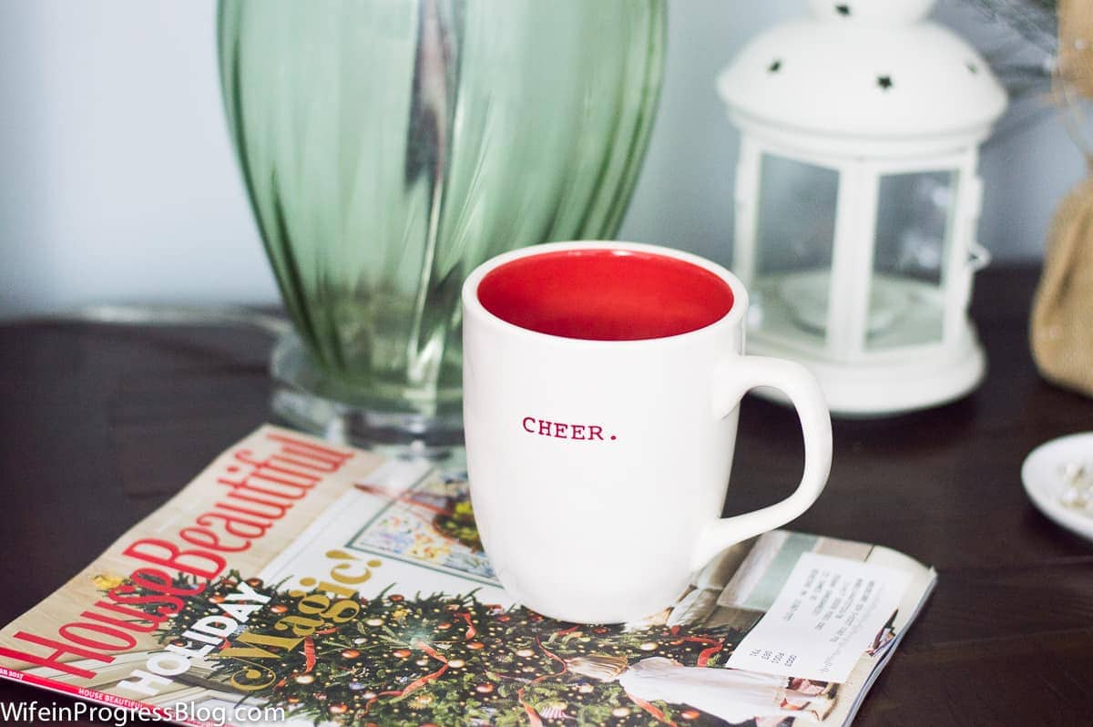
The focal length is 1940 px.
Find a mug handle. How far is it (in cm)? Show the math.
Position in the image: (811, 430)
Opposite edges: (750, 537), (789, 362)
Size in pixels = sqrt((789 - 750)^2 + (537 - 362)^2) = 179 px
Real size ≈ 5.6 cm
Distance = focal length * real size / size in pixels = 1940 * 5.6 / 179 = 60.7 cm
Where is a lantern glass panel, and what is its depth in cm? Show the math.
Position in the image: (794, 250)
Opposite edges: (792, 343), (797, 160)
Size in pixels = sqrt((797 - 792)^2 + (343 - 160)^2) = 183 px
Real size ≈ 7.5 cm
Distance = focal length * real size / size in pixels = 1940 * 7.5 / 183 = 79.5 cm
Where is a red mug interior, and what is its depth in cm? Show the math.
Position in the image: (605, 294)
Opposite edges: (477, 290), (731, 299)
Size in pixels = sqrt((731 - 477)^2 + (299 - 290)^2) = 254 px
Real size ≈ 8.5 cm
Distance = focal length * real size / size in pixels = 1940 * 8.5 / 254 = 64.9 cm
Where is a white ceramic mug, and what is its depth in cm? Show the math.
Position in the image: (613, 422)
Opposite edges: (607, 241), (623, 619)
Size in pixels = sqrt((623 - 607)^2 + (619 - 241)^2) = 378 px
Real size ≈ 11.9 cm
Distance = focal length * real size / size in pixels = 1940 * 11.9 / 378 = 61.1 cm
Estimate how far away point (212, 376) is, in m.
0.809
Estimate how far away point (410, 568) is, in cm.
65.9
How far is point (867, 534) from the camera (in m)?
0.699
